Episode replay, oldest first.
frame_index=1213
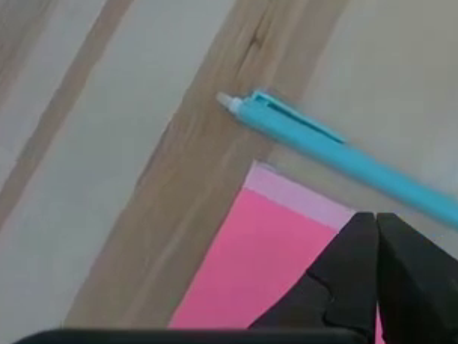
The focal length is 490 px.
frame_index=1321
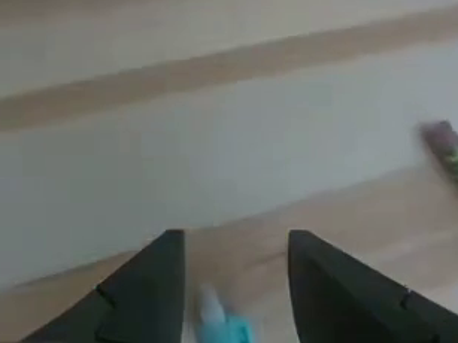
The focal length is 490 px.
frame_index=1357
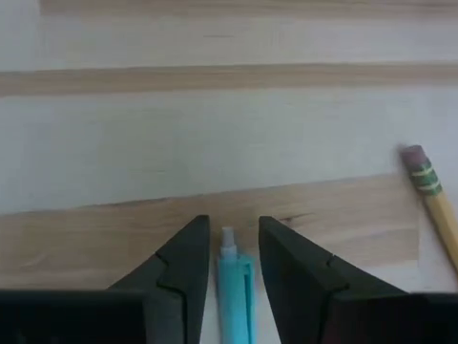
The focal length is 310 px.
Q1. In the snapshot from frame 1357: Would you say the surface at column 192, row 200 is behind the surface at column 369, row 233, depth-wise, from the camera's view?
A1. No

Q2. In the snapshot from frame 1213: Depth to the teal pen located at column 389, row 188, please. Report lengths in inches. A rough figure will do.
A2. 7 inches

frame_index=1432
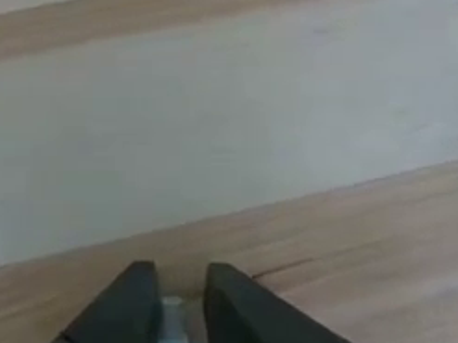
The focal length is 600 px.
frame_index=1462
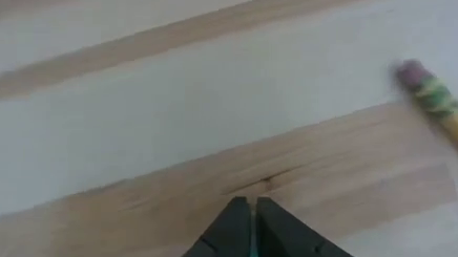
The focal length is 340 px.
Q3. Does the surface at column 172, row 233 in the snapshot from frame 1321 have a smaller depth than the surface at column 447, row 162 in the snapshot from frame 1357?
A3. Yes

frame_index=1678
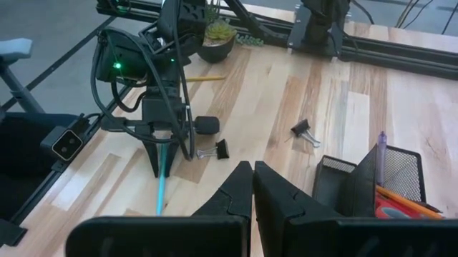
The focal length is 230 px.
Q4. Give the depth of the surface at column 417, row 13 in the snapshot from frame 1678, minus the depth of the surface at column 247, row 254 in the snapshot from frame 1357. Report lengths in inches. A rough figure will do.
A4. 78 inches

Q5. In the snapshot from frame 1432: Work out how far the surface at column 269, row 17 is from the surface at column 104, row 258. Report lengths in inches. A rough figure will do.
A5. 2 inches

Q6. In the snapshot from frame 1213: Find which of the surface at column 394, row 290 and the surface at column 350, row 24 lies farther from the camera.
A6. The surface at column 350, row 24

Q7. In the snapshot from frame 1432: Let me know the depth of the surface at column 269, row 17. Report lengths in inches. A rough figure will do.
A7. 4 inches

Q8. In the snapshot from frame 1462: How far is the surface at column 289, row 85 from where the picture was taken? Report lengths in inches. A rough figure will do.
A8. 4 inches

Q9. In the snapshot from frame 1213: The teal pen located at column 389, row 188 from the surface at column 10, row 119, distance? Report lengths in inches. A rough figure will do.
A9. 6 inches

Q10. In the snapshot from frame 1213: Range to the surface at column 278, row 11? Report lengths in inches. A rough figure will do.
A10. 7 inches

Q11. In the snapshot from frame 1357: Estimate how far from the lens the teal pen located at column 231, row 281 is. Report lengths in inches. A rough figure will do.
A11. 4 inches

